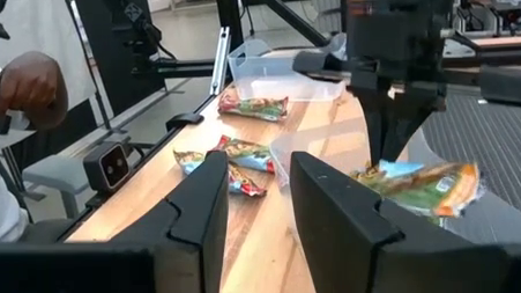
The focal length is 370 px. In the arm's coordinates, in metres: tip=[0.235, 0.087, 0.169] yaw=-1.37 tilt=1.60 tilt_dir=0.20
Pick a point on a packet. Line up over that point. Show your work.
Packet: at (248, 190)
Going straight down, the gripper lands: below the picture
Offset right in the picture: about -0.013 m
Offset up in the picture: about 0.239 m
Picture right, in the arm's axes = (cos(yaw), sin(yaw)) = (cos(-1.37), sin(-1.37)) = (0.199, -0.980)
Picture up, in the arm's axes = (-sin(yaw), cos(yaw)) = (0.980, 0.199)
Move = offset right * picture right + offset up * picture up = -0.013 * (0.199, -0.980) + 0.239 * (0.980, 0.199) = (0.232, 0.060) m
Target = tip + move = (0.235, 0.087) + (0.232, 0.060) = (0.467, 0.147) m
Length of the move = sqrt(0.232^2 + 0.060^2) = 0.240 m
Lined up already (within 0.02 m)? 0.240 >= 0.02, so no
